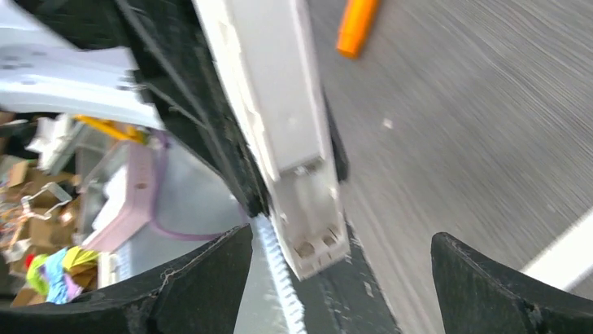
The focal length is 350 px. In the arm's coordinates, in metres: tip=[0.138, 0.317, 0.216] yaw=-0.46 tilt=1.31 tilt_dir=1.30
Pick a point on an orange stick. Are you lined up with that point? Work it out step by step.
Orange stick: pixel (360, 19)
Spot straight below the gripper: (479, 286)
Gap right in the picture ≈ -0.098 m
Gap up in the picture ≈ 0.343 m
Picture right, in the arm's axes = (cos(yaw), sin(yaw)) = (cos(-0.46), sin(-0.46)) = (0.896, -0.444)
Picture up, in the arm's axes = (-sin(yaw), cos(yaw)) = (0.444, 0.896)
Move = gap right * picture right + gap up * picture up = -0.098 * (0.896, -0.444) + 0.343 * (0.444, 0.896) = (0.064, 0.351) m
Target = tip + move = (0.138, 0.317) + (0.064, 0.351) = (0.202, 0.668) m
Length of the move = sqrt(0.064^2 + 0.351^2) = 0.357 m
Lined up (within 0.02 m)? 0.357 >= 0.02, so no
